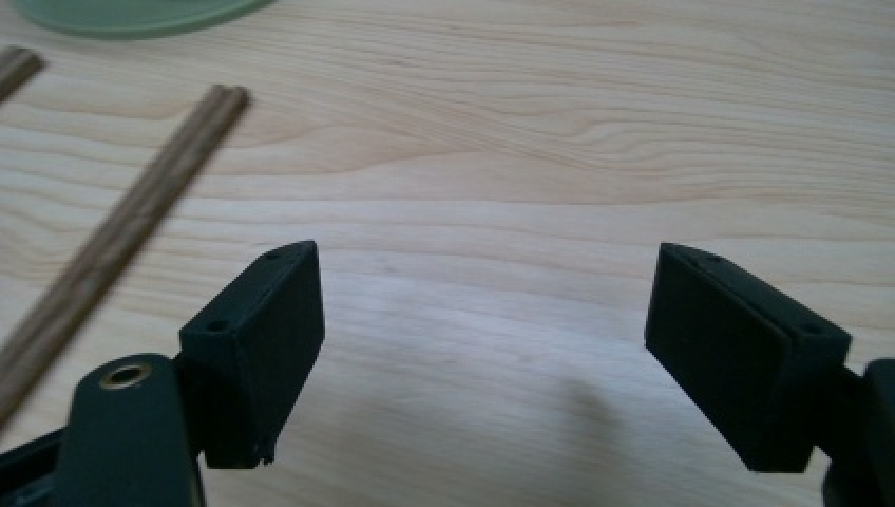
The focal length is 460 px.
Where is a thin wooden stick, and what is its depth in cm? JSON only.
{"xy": [39, 341], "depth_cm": 12.3}
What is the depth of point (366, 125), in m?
0.17
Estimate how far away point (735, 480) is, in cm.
10.6
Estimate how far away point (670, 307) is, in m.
0.09
